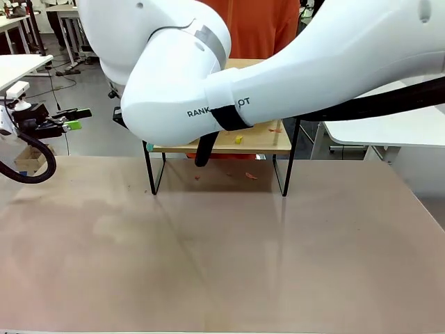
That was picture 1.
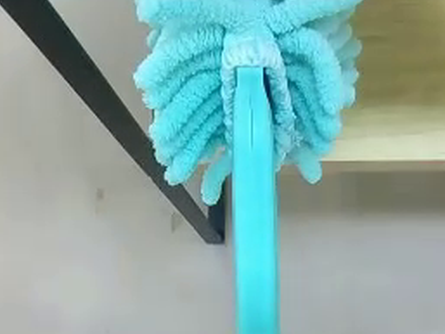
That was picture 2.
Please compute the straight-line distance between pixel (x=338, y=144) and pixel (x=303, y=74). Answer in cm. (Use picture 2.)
roughly 10.8 centimetres
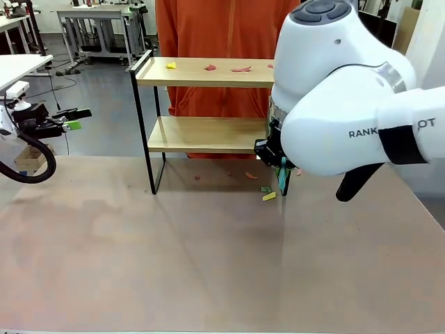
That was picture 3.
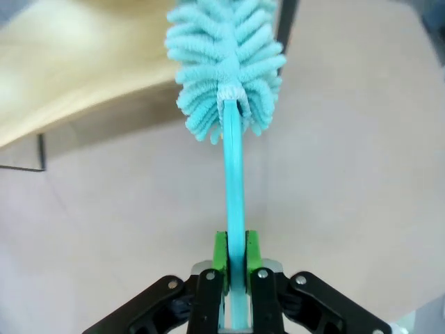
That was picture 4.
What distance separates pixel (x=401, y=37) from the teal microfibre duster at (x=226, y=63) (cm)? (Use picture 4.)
roughly 40.0 centimetres
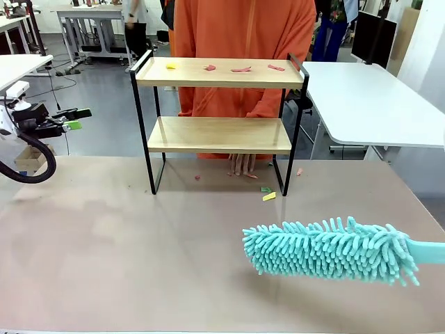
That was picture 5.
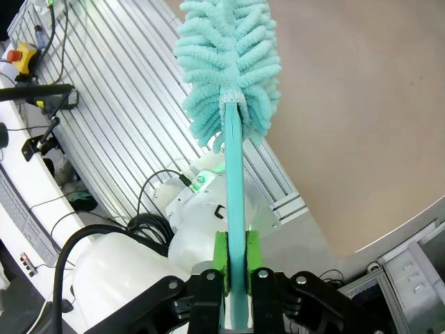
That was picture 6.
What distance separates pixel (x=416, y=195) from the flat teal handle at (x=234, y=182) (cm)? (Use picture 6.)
roughly 39.6 centimetres
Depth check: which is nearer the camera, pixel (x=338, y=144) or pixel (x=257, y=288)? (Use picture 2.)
pixel (x=257, y=288)
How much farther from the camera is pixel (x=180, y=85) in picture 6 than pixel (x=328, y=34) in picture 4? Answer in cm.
18.4 centimetres
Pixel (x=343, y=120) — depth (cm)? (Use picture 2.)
roughly 24.8 centimetres
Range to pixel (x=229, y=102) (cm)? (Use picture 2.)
roughly 13.8 centimetres
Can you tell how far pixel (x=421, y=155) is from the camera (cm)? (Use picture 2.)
roughly 23.7 centimetres
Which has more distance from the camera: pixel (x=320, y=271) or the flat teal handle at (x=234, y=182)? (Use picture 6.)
pixel (x=320, y=271)
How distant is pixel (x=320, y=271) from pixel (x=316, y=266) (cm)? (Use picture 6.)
roughly 5.9 centimetres
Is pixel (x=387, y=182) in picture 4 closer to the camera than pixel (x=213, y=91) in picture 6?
nope
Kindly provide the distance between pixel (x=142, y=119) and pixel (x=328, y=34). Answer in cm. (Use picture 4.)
roughly 32.5 centimetres
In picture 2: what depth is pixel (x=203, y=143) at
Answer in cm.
roughly 15.1 centimetres
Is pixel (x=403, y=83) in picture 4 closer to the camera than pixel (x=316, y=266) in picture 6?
yep
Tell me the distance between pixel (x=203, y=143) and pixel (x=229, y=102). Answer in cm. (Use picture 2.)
roughly 1.7 centimetres
